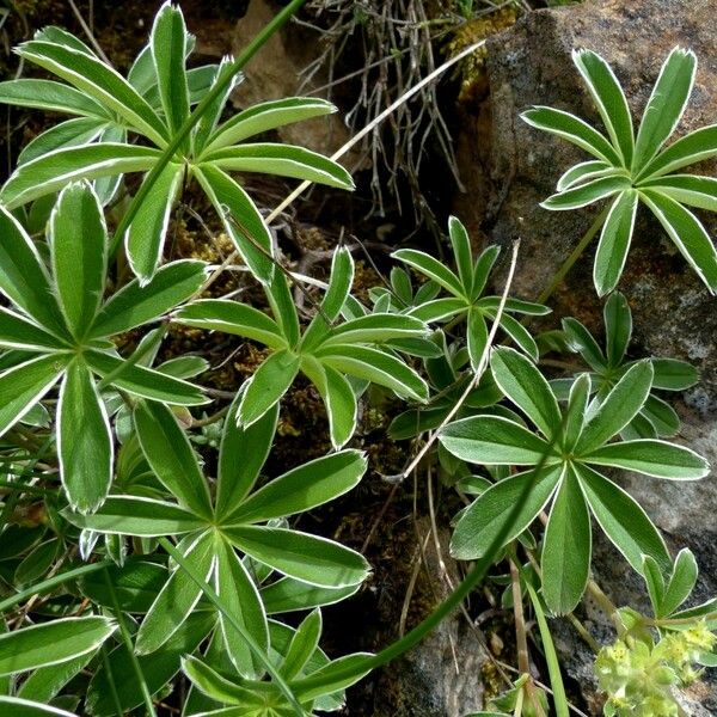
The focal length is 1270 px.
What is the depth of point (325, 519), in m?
0.29
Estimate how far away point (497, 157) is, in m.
0.29
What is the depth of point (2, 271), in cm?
21.1
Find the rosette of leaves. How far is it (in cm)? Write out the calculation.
Position in the image: (231, 531)
Opposite edges: (133, 421), (324, 602)
Span in the image = √((324 - 133)² + (602 - 421)²) = 263 px
Physical span ≈ 4.6 cm
Distance = focal length · physical span / span in the image = 1270 · 4.6 / 263 = 22.2 cm
